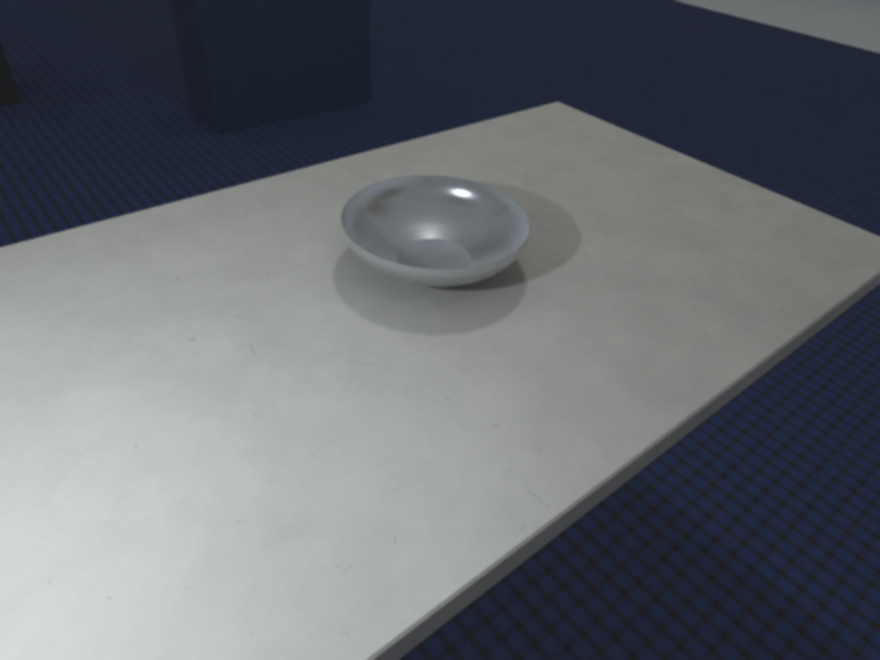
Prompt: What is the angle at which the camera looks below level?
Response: 39°.

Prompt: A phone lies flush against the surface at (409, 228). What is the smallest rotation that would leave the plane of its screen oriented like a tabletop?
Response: 24°.

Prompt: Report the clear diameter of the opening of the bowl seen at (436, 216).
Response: 19 centimetres.

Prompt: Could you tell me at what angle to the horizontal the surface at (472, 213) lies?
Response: 37°.

